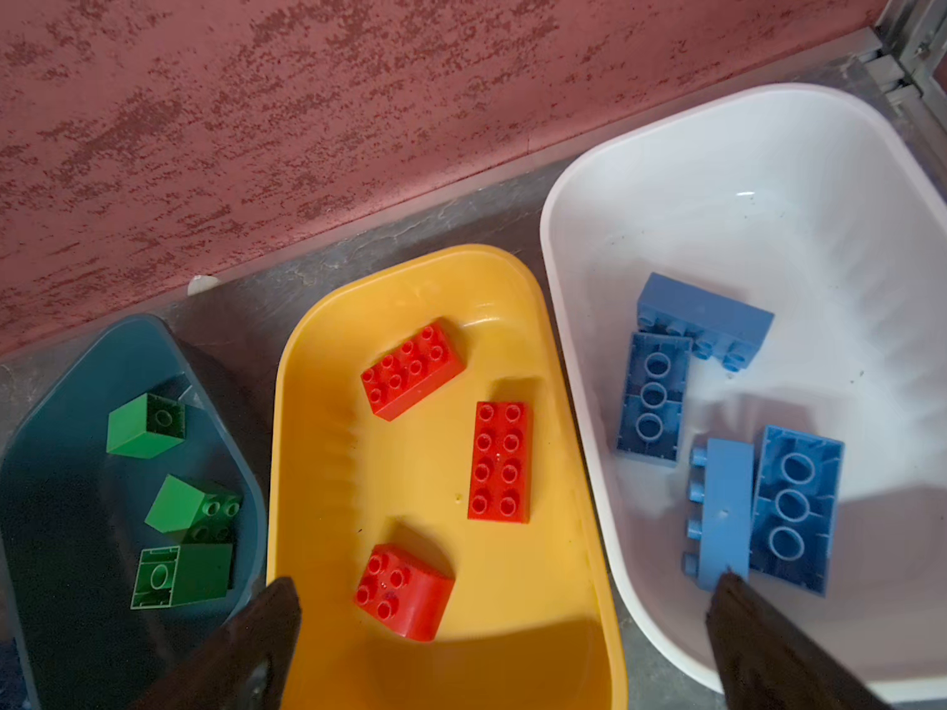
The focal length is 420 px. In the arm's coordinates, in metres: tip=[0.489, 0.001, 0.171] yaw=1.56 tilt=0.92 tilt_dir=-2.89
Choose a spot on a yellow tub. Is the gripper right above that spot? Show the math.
Yellow tub: pixel (554, 584)
Spot straight below the gripper: (582, 577)
Offset right in the picture ≈ -0.016 m
Offset up in the picture ≈ -0.003 m
Picture right, in the arm's axes = (cos(yaw), sin(yaw)) = (cos(1.56), sin(1.56)) = (0.011, 1.000)
Picture up, in the arm's axes = (-sin(yaw), cos(yaw)) = (-1.000, 0.011)
Move = offset right × picture right + offset up × picture up = -0.016 × (0.011, 1.000) + (-0.003) × (-1.000, 0.011) = (0.003, -0.016) m
New position = tip + move = (0.489, 0.001) + (0.003, -0.016) = (0.492, -0.015) m
Distance to move = √(0.003² + (-0.016)²) = 0.016 m
Lined up (within 0.02 m)? 0.016 < 0.02, so yes
